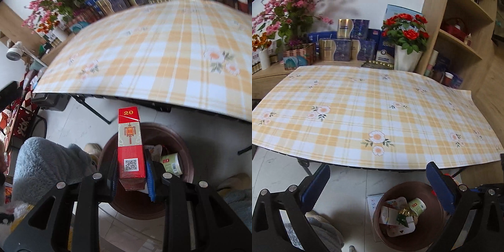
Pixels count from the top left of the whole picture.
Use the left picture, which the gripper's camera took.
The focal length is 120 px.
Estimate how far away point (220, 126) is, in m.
0.514
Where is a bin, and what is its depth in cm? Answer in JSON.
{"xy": [186, 155], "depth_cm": 25.2}
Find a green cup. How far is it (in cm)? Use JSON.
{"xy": [170, 163], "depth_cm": 32.2}
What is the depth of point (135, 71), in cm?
18.9
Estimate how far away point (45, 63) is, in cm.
125.2
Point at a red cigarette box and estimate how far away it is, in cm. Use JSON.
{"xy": [130, 147], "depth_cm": 11.2}
